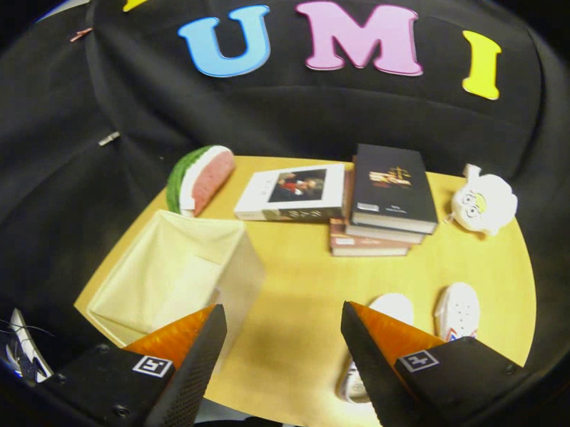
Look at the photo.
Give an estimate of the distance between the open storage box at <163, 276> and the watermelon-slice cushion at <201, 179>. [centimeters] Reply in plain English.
Taking depth into account, the open storage box at <163, 276> and the watermelon-slice cushion at <201, 179> are 32.0cm apart.
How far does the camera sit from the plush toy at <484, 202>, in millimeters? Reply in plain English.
The plush toy at <484, 202> sits 411mm from the camera.
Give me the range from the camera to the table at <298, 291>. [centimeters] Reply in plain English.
The distance from the camera to the table at <298, 291> is 43.7cm.
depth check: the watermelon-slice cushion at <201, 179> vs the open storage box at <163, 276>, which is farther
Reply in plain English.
Of the watermelon-slice cushion at <201, 179> and the open storage box at <163, 276>, the more distant from the viewpoint is the watermelon-slice cushion.
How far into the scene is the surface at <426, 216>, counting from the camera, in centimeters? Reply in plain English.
The depth of the surface at <426, 216> is 37.3cm.
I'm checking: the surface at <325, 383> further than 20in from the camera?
no
